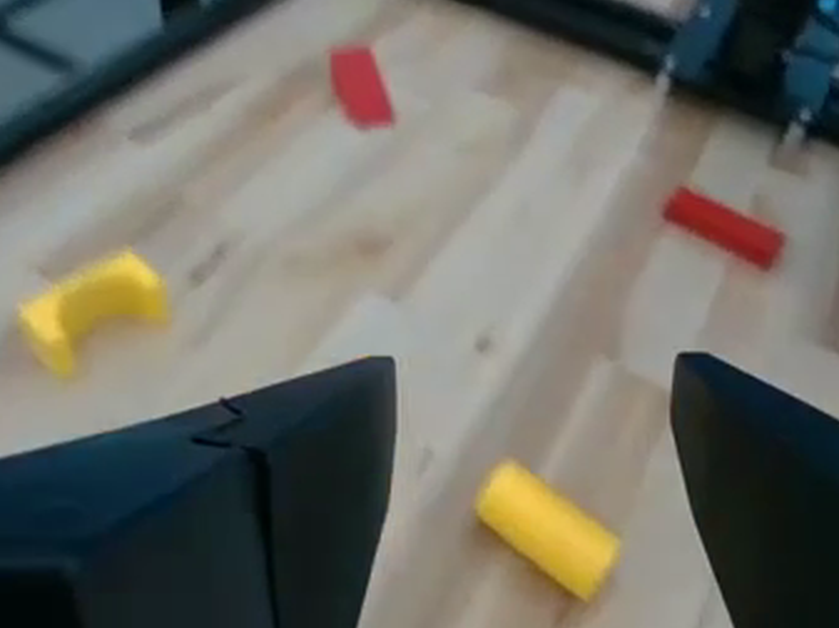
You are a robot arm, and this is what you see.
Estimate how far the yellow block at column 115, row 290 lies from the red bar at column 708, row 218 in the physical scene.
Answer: around 36 cm
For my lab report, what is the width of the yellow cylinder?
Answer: around 3 cm
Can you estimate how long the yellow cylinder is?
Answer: around 6 cm
